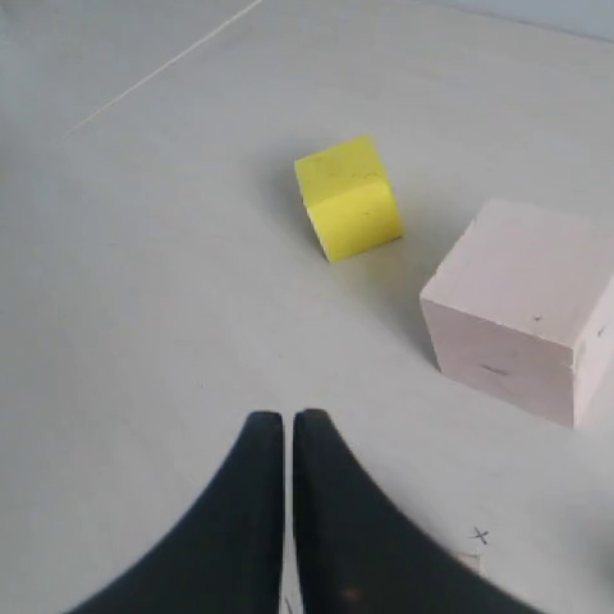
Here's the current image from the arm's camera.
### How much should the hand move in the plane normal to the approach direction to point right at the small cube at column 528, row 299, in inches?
right by 4.8, down by 1.7

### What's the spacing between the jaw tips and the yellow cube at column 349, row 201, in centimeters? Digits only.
34.5

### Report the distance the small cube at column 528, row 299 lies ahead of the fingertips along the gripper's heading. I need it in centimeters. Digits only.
18.7

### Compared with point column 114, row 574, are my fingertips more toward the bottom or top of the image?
top

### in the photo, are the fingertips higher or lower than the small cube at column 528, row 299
lower

